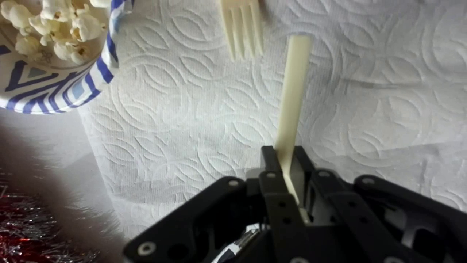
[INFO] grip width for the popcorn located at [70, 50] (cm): 1.5
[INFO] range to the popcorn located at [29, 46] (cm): 18.7
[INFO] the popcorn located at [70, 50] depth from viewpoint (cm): 18.0
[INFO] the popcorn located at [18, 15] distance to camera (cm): 17.9
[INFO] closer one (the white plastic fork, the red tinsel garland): white plastic fork
